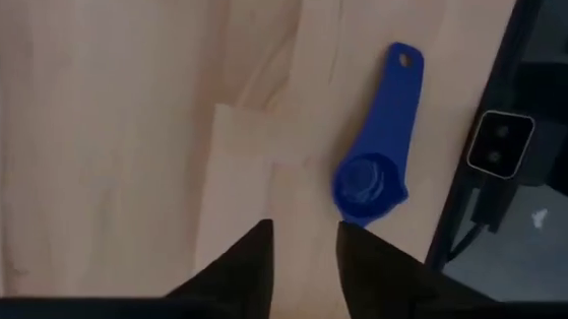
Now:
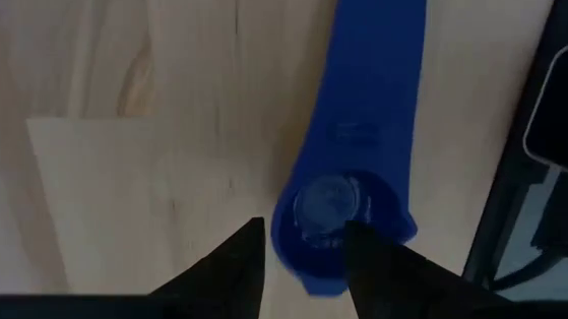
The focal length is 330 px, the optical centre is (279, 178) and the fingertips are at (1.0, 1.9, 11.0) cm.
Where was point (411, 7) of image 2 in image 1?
[415, 80]
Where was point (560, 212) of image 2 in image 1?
[485, 199]
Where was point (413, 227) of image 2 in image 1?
[405, 193]
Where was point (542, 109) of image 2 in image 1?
[476, 140]
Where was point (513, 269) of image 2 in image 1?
[461, 239]
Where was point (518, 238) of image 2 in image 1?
[464, 217]
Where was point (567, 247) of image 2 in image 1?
[487, 218]
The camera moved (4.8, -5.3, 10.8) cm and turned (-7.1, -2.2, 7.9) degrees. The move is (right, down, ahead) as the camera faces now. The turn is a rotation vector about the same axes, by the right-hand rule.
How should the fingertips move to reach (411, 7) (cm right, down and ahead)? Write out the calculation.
Same point in image 1: (415, 80)
Lens distortion: small
Corrected for the turn = (415, 80) rotated by (7.1, 2.2, -7.9) degrees = (419, 11)
Disparity in x = 419 - 411 = 8 px, too small to triangulate
Depth by eye ≈ 10.8 cm
Right of the camera = (x - centre x) * depth / focal length = (411 - 279) * 10.8 / 330 = 4.3 cm
Down from the camera = (y - centre y) * depth / focal length = (7 - 178) * 10.8 / 330 = -5.6 cm
From the fingertips = (right, down, depth) - fingertips = (4.3, -5.6, 10.8) - (1.0, 1.9, 11.0) = (3.3, -7.5, -0.2) cm
Between the fingers? no
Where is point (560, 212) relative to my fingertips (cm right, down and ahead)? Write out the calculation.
Same point in image 1: (485, 199)
Lens distortion: small
Corrected for the turn = (485, 199) rotated by (7.1, 2.2, -7.9) degrees = (502, 128)
Disparity in y = 128 - 212 = -84 px
Pixels from centre = 128 - 178 = -50 px
Depth = (focal length * move down - pixels from centre * move ahead) / disparity = (330 * (-5.3) - (-50) * 10.8) / (-84) = (-1749 - (-540)) / (-84) = -1209 / (-84) = 14.4 cm
Right of the camera = (x - centre x) * depth / focal length = (560 - 279) * 14.4 / 330 = 12.3 cm
Down from the camera = (y - centre y) * depth / focal length = (212 - 178) * 14.4 / 330 = 1.5 cm
From the fingertips = (right, down, depth) - fingertips = (12.3, 1.5, 14.4) - (1.0, 1.9, 11.0) = (11.3, -0.4, 3.4) cm
Between the fingers? no
